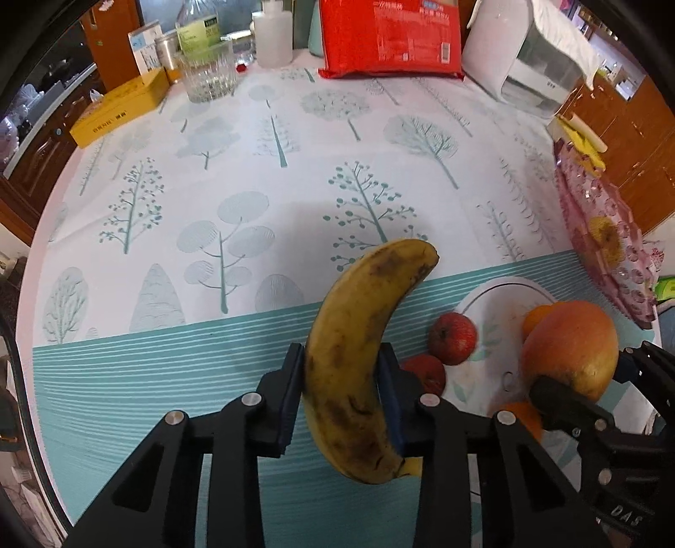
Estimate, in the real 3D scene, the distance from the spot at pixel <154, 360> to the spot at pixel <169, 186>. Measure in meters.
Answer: Around 0.165 m.
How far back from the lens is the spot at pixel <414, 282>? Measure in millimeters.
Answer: It's about 125 mm away.
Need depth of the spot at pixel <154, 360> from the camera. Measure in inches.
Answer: That's 5.9 in.
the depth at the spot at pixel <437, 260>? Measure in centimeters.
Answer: Depth: 13.6 cm.
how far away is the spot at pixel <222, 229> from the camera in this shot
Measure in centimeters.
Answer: Close to 19.1 cm.
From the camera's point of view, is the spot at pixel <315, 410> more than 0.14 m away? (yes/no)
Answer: No
